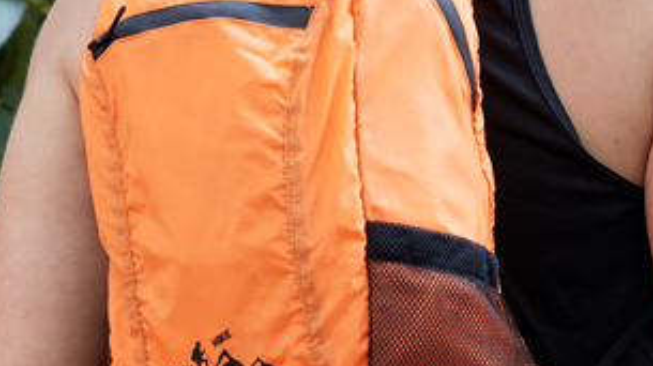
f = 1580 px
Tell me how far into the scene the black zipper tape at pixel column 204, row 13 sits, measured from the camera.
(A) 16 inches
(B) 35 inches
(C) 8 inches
B
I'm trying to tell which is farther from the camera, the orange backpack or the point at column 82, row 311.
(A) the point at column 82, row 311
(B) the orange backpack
A
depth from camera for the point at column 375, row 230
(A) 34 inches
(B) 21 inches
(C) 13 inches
A
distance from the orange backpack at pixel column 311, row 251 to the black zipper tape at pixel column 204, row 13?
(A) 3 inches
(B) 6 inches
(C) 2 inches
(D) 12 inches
B
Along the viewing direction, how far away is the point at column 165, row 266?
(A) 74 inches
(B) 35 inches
B
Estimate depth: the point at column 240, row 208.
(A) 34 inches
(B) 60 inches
A
